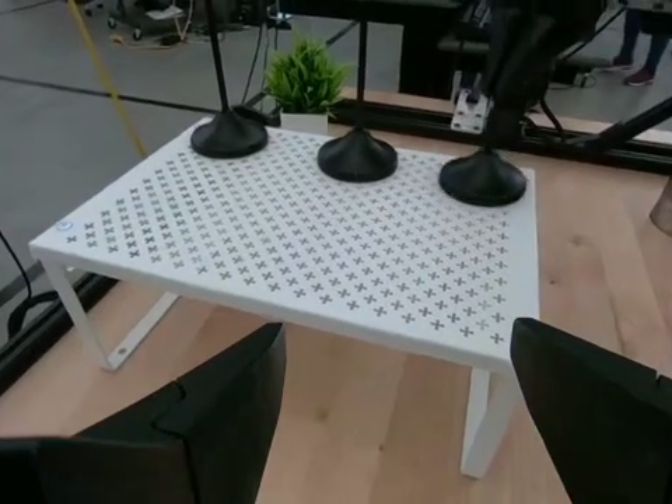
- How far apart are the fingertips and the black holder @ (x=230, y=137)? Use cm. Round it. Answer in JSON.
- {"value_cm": 33}
